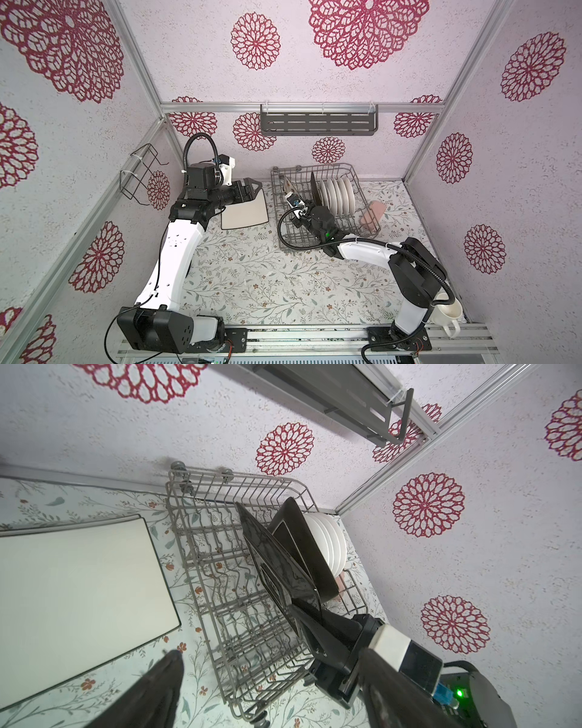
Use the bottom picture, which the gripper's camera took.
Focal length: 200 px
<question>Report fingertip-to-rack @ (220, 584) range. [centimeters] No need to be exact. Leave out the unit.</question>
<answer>39</answer>
